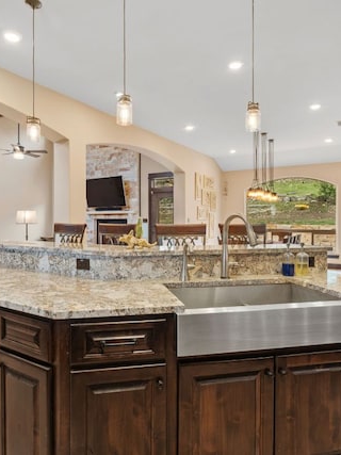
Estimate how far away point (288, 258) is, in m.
2.203
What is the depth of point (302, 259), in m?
2.205
